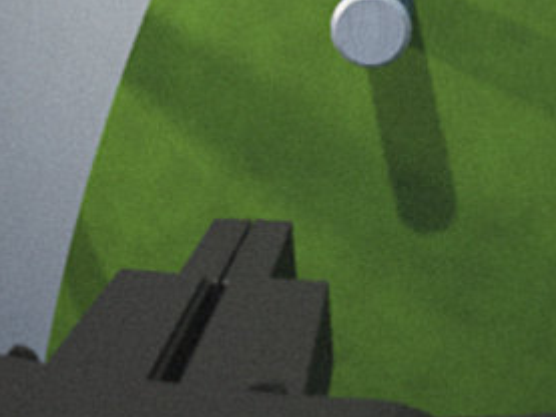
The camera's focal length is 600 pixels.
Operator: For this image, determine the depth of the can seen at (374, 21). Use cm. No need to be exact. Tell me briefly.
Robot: It's about 36 cm away.
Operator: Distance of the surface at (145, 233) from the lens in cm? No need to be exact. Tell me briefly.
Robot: Somewhere near 66 cm.
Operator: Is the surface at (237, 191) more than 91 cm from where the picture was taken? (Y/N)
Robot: N.
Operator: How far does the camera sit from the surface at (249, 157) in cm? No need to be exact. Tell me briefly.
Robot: Approximately 58 cm.
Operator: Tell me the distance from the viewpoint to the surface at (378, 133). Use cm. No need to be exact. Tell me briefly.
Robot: Estimated at 54 cm.
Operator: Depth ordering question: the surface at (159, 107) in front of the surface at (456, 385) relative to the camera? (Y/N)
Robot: Y.
